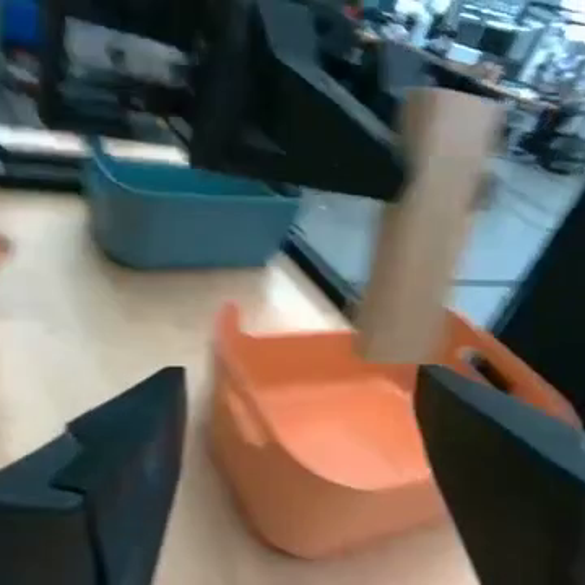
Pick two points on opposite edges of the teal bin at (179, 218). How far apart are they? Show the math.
True size ~ 18.3 cm
Edges: (89, 198), (280, 245)
Apparent size = sqrt((280 - 89)**2 + (245 - 198)**2) = 197 px
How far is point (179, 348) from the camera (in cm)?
39.1
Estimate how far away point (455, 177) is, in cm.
13.2
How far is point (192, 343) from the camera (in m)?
0.40
